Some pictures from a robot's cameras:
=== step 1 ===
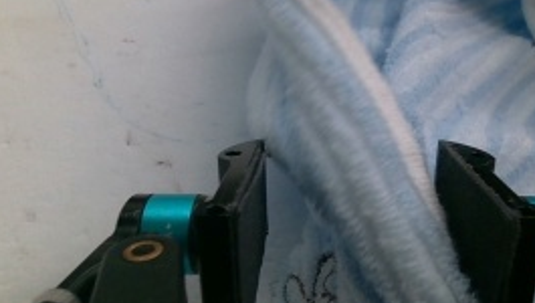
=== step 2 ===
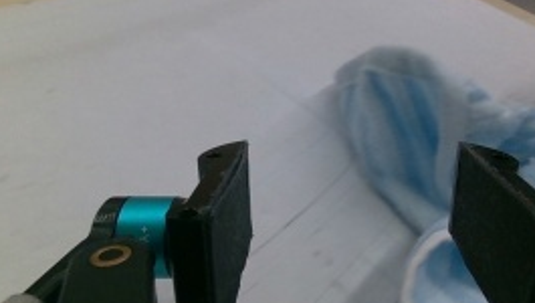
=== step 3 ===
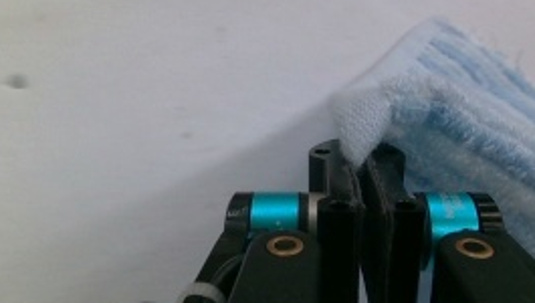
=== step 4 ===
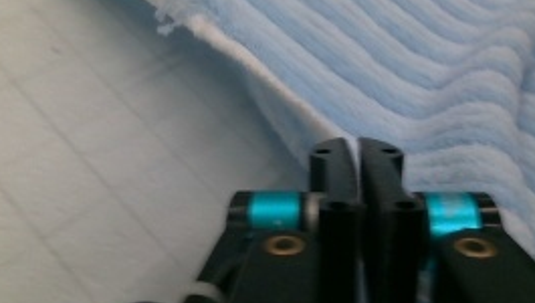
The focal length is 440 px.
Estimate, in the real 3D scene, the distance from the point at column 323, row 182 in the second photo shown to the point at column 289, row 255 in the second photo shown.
49 mm
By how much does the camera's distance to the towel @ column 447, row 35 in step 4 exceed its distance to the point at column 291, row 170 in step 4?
43 mm
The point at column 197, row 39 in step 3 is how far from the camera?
195 mm
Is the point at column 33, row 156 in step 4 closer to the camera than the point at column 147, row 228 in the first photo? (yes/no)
no
